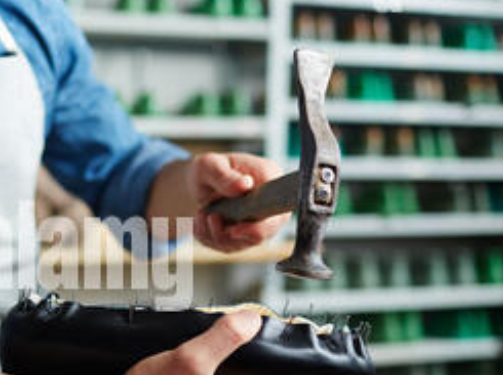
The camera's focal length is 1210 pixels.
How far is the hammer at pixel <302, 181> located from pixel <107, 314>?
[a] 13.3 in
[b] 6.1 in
[b] 6.1 in
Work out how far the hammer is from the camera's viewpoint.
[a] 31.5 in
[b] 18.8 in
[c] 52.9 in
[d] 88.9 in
[a] 31.5 in
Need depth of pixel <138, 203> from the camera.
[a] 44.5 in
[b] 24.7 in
[a] 44.5 in
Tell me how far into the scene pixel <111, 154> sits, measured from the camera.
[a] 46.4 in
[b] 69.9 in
[a] 46.4 in
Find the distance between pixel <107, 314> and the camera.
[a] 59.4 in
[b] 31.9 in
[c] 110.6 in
[b] 31.9 in
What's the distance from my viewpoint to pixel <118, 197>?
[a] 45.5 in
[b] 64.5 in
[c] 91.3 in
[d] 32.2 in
[a] 45.5 in
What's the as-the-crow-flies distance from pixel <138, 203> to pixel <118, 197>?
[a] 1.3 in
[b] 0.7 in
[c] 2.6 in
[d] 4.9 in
[a] 1.3 in
